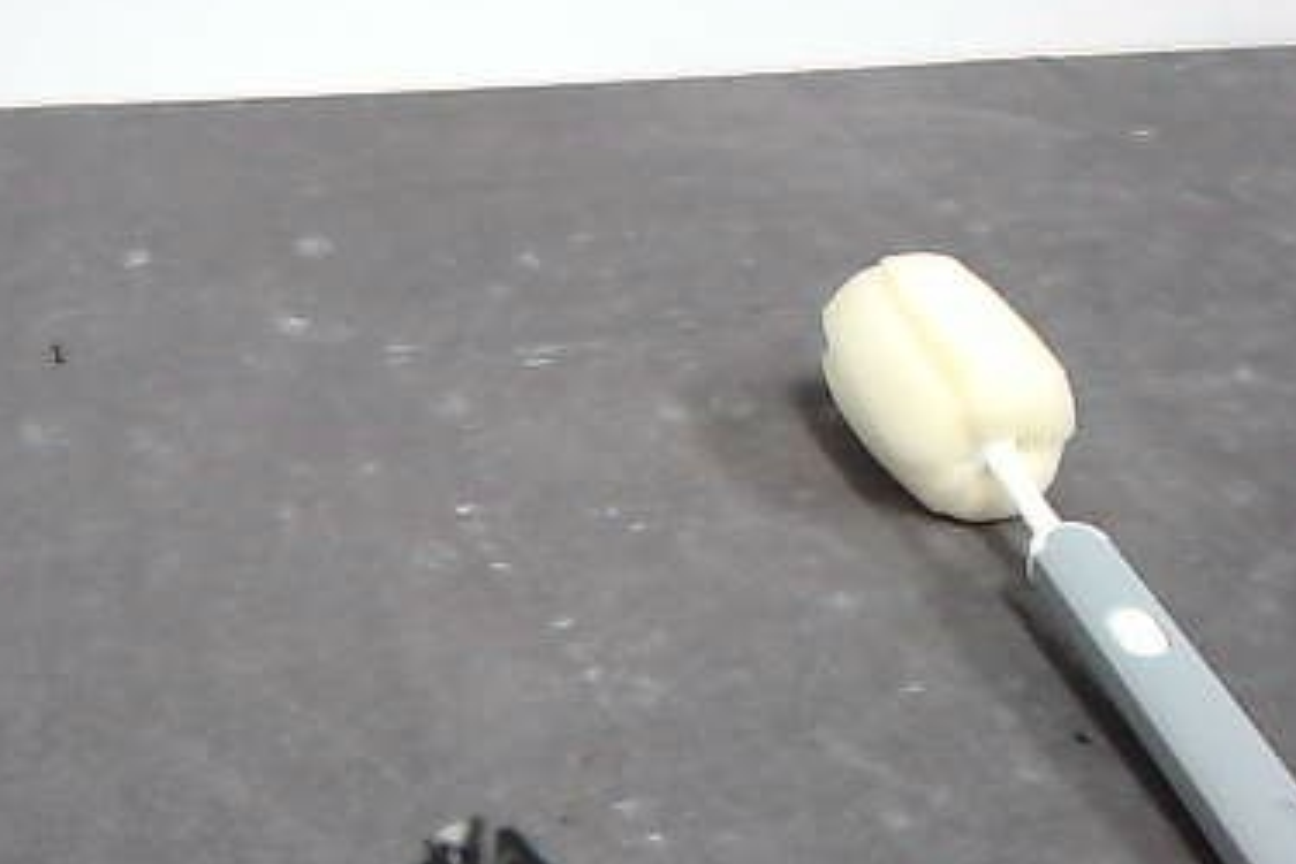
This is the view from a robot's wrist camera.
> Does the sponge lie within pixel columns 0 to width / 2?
no
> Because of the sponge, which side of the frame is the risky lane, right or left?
right
